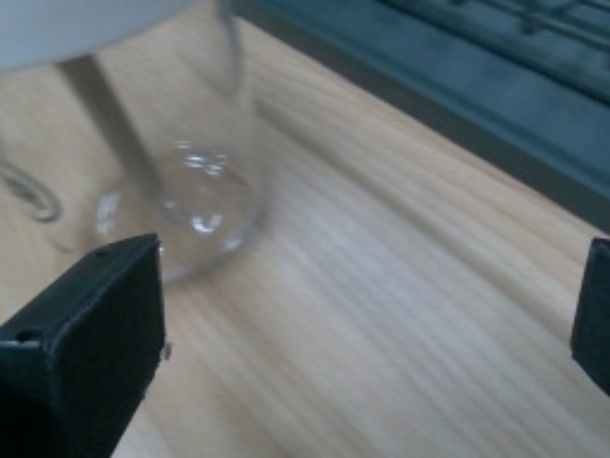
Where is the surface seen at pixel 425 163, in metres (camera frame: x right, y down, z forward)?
(0.044, -0.024, 0.189)

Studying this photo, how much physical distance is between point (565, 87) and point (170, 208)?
0.138 m

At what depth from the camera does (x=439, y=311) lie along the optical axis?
0.150 metres

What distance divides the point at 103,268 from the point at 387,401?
86 millimetres

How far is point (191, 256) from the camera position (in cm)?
16.4

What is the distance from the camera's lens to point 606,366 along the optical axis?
0.083 metres

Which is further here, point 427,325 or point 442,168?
point 442,168

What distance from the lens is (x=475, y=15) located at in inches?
7.92

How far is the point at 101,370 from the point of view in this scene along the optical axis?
0.236 ft

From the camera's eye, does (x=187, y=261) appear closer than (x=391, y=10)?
Yes

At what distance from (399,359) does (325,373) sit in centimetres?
2.1

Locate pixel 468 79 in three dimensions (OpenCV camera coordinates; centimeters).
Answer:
(6.0, -5.5, 19.0)

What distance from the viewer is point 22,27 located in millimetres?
87

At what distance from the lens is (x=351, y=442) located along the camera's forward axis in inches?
5.07

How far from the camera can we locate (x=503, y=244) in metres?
0.163

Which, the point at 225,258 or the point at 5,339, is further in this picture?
the point at 225,258

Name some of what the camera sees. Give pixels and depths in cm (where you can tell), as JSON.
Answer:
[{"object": "jar", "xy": [158, 134]}, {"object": "basket", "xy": [575, 87], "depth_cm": 17.3}]
